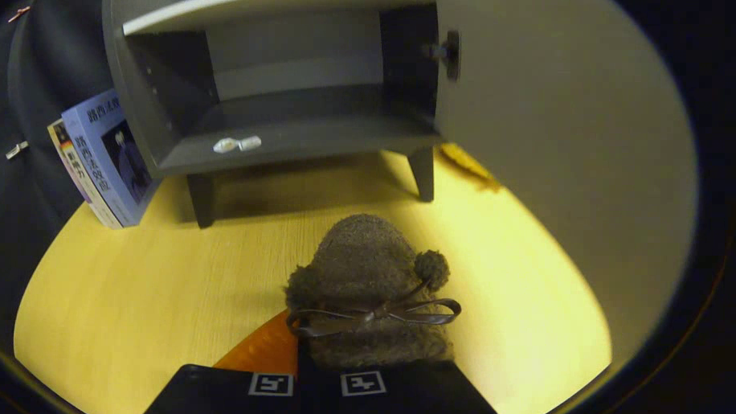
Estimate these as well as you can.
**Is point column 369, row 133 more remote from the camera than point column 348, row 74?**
Nope.

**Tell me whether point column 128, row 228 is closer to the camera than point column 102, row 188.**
Nope.

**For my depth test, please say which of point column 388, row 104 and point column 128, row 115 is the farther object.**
Point column 388, row 104.

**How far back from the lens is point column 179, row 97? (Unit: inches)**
10.7 inches.

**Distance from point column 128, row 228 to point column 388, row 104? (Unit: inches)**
20.0 inches.

